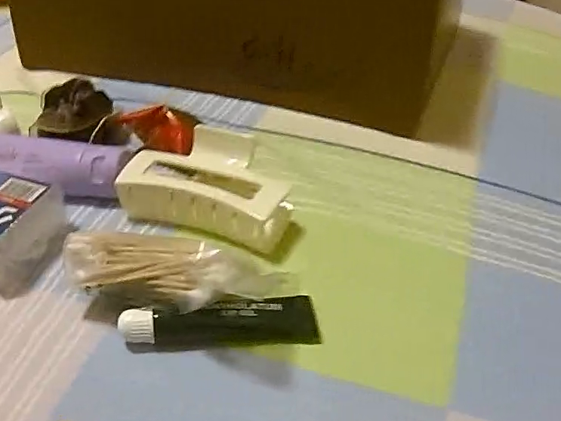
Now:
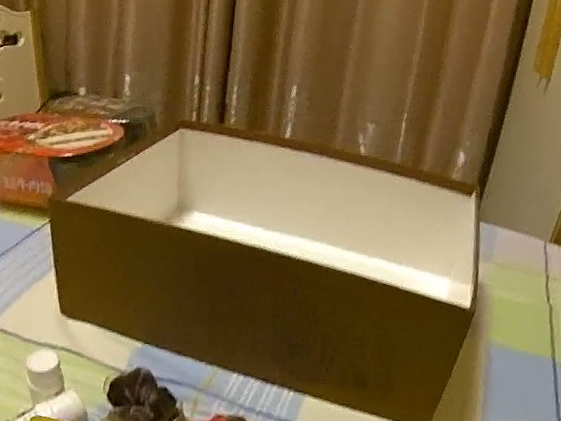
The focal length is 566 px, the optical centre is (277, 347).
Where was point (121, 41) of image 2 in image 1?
out of view
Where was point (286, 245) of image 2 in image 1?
hidden
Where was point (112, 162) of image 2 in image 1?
out of view
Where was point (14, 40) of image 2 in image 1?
out of view
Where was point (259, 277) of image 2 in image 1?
out of view
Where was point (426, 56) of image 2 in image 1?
out of view
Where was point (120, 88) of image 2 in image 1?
out of view
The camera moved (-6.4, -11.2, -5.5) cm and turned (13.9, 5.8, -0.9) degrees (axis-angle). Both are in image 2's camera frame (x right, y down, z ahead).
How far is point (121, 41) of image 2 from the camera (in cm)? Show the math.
Same point in image 1: out of view, so can't triangulate
Depth by eye ≈ 153.3 cm
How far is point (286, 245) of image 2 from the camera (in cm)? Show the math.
Same point in image 1: hidden, so can't triangulate
Depth by eye ≈ 62.9 cm
